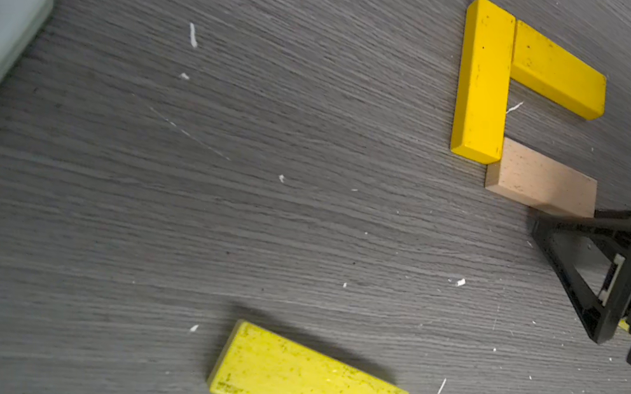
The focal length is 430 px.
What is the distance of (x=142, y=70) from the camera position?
0.206m

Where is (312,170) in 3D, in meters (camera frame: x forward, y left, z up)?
(0.220, -0.001, 0.012)

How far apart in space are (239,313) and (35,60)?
0.379 ft

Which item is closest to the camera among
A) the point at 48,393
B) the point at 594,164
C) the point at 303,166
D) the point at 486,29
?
the point at 48,393

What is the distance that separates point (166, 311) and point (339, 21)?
15.5 cm

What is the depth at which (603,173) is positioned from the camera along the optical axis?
0.287 meters

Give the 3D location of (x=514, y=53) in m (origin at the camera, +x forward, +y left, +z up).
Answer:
(0.253, -0.123, 0.085)

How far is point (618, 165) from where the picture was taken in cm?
29.4

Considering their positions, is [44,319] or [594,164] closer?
[44,319]

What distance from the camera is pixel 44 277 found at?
0.185 meters

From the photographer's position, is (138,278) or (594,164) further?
(594,164)

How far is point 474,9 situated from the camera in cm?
25.1

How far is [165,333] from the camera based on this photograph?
0.191 meters

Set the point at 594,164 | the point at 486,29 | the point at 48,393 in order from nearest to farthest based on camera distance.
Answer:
the point at 48,393, the point at 486,29, the point at 594,164

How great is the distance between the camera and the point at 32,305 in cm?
18.2

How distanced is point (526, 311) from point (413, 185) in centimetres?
10.9

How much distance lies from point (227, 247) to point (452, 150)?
13.2 centimetres

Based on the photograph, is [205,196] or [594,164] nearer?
[205,196]

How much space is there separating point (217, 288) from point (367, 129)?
0.104 meters

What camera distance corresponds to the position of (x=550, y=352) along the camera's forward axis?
0.248 meters

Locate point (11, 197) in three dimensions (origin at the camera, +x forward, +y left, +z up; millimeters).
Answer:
(186, 103, -2)

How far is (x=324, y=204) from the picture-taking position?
0.219m

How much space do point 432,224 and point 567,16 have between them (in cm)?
19.6
